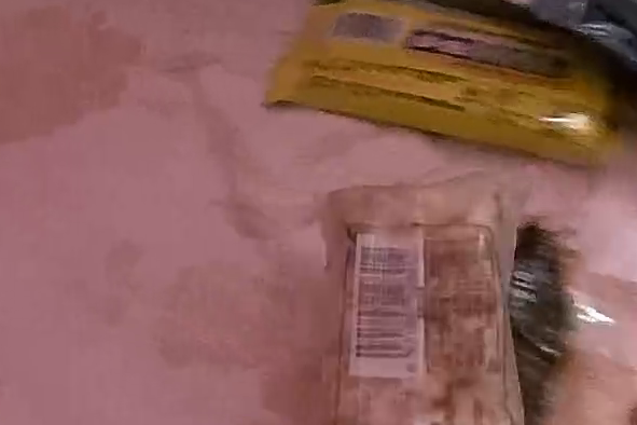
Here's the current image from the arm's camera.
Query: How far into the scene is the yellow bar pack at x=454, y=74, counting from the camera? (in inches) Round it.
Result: The yellow bar pack at x=454, y=74 appears at a camera distance of 10 inches.
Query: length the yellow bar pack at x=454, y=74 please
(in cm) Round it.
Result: The real-world length of the yellow bar pack at x=454, y=74 comes to approximately 11 centimeters.
